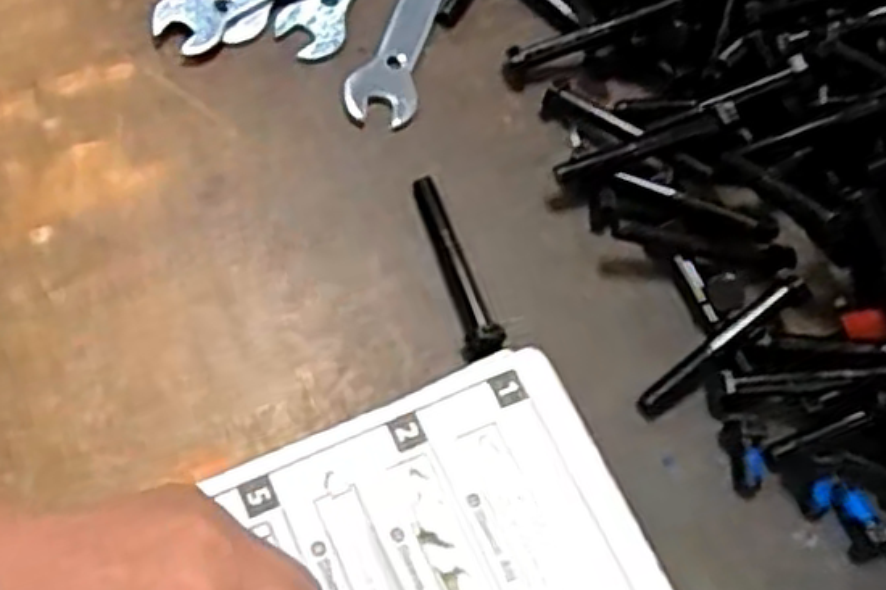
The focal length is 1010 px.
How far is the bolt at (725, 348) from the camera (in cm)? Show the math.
Edges: (642, 415), (801, 275)
Actual size ≈ 8.4 cm
Size in pixels = √((801 - 642)² + (415 - 275)²) = 212 px
Depth = focal length · actual size / size in pixels = 1010 · 8.4 / 212 = 40.0 cm
